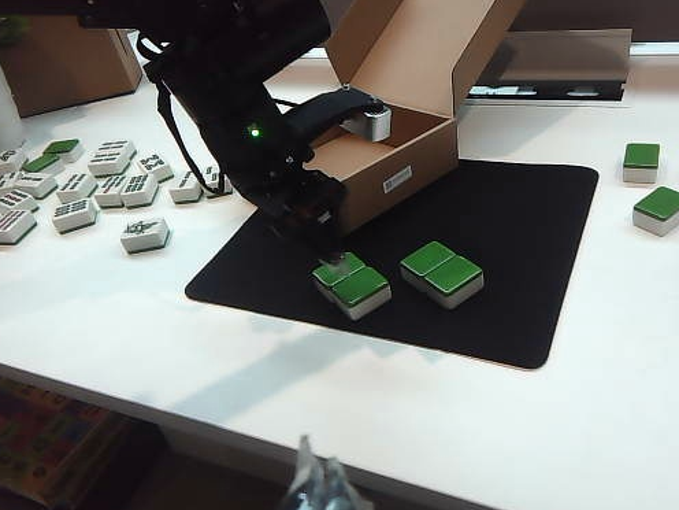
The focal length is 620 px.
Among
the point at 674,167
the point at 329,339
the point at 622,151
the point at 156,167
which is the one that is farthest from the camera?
the point at 156,167

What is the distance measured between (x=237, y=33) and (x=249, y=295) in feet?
0.922

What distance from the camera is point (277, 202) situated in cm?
46.6

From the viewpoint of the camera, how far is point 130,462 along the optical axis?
139.1 centimetres

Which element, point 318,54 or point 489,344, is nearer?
point 489,344

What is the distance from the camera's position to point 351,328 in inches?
21.93

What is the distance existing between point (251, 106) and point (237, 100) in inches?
0.44

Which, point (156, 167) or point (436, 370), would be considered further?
point (156, 167)

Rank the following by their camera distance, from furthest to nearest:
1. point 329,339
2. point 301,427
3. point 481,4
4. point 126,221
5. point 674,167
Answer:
point 126,221 → point 481,4 → point 674,167 → point 329,339 → point 301,427

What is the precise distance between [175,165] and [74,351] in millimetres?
337

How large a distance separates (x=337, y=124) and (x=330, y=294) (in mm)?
166

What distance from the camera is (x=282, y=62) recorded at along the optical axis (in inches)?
17.01

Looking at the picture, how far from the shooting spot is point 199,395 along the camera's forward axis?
1.760ft

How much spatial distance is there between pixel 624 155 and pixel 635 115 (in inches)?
3.58

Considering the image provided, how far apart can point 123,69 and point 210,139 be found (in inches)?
29.70

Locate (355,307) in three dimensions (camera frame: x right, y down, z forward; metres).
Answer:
(0.014, 0.046, 0.549)

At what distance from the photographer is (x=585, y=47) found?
823 millimetres

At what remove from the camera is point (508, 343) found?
0.503 meters

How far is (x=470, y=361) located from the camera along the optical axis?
0.500 meters

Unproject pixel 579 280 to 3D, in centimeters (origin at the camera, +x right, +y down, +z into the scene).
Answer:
(21.3, 2.3, 54.2)

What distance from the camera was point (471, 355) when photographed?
1.650 feet

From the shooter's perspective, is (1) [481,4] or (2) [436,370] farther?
(1) [481,4]

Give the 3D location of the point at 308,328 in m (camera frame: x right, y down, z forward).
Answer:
(-0.028, 0.066, 0.570)
